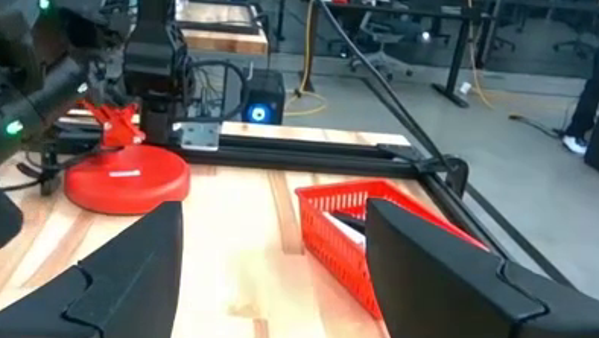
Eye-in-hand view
Q1. Range to point <323, 87> (m)? A rough figure will do.
A1. roughly 4.2 metres

Q2. So which is further, point <516, 178> or point <575, 230>?
A2. point <516, 178>

Q3. Distance of point <505, 41> from camera < 11 metres? Write 1 for yes and 0 for no.
A3. 1

Q4. Tell me how far it is between point <579, 29> and point <516, 178>. (Unit: m) A rough figure will do.
A4. roughly 2.5 metres

